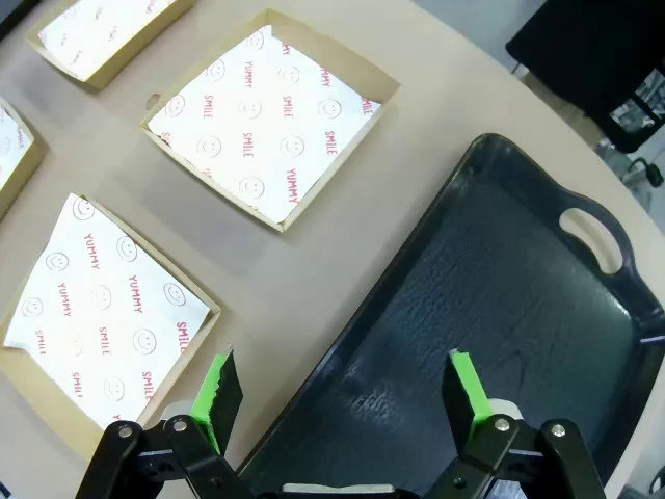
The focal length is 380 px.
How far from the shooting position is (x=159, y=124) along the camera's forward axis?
0.25 meters

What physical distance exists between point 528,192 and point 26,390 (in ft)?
1.39

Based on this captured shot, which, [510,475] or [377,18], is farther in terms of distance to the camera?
[377,18]

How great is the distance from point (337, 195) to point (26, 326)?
0.831ft

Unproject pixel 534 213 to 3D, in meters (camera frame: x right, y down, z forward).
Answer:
(0.169, -0.038, 0.284)

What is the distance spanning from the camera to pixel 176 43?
27.4 centimetres

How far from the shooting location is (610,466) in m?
0.24

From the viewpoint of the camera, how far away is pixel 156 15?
249 mm

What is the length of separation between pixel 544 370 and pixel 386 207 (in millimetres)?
184

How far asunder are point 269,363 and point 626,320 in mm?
330

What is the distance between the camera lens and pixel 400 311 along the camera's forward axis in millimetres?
255

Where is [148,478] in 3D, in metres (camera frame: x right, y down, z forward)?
(-0.050, 0.059, 0.081)

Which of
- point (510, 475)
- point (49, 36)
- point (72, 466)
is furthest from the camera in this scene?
point (49, 36)

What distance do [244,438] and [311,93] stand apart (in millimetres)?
262

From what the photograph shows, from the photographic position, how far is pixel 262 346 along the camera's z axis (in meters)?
0.24

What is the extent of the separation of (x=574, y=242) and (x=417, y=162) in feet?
0.52

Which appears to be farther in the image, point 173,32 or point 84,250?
point 173,32

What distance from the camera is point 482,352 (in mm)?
257

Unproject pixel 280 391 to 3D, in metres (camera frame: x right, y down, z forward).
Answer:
(-0.036, 0.089, 0.240)

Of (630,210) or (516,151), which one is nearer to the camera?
(516,151)

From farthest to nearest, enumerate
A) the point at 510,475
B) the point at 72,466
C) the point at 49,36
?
1. the point at 49,36
2. the point at 72,466
3. the point at 510,475

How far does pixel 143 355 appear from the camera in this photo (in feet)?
0.76

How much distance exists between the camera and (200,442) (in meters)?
0.08
